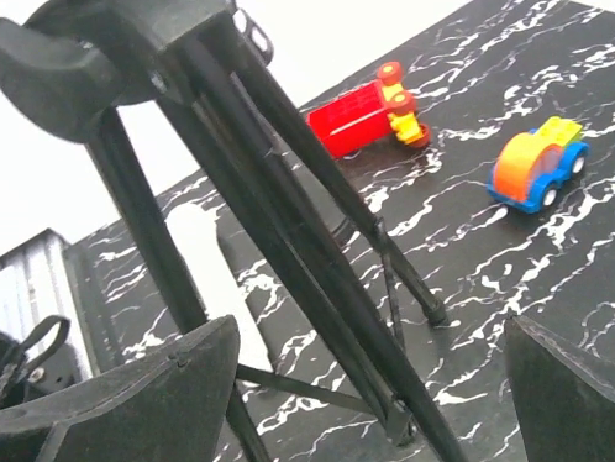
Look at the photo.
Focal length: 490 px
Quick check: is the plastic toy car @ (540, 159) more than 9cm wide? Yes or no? no
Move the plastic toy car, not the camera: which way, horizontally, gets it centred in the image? left
